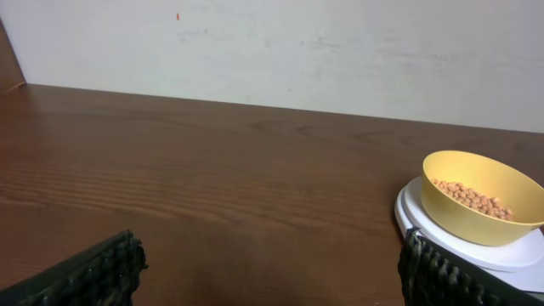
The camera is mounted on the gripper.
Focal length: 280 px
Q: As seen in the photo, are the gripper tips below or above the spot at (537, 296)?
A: above
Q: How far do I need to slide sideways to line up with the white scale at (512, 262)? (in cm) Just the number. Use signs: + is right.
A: 22.9
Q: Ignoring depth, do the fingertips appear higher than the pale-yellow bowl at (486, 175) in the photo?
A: no
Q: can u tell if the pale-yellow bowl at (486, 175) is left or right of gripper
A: right
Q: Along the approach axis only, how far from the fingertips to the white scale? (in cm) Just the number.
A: 12.0
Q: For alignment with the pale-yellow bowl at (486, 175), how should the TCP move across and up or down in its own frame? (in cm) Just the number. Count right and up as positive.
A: [25.2, -9.4]
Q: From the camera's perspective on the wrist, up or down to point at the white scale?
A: down
